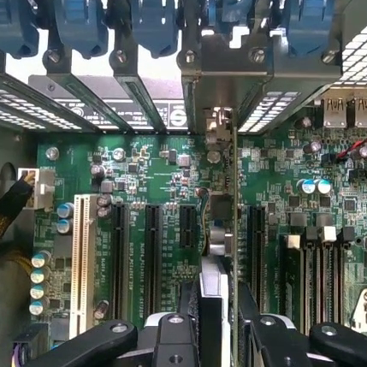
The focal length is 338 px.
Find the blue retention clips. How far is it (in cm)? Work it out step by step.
Location: (155, 8)
Edges: (132, 18), (176, 15)
Apparent size = √((176 - 132)² + (18 - 15)²) = 44 px
True size ≈ 1.1 cm
Distance = focal length · true size / apparent size = 338 · 1.1 / 44 = 8.5 cm
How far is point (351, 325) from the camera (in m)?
0.197
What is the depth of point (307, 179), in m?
0.200
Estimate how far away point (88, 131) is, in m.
0.208
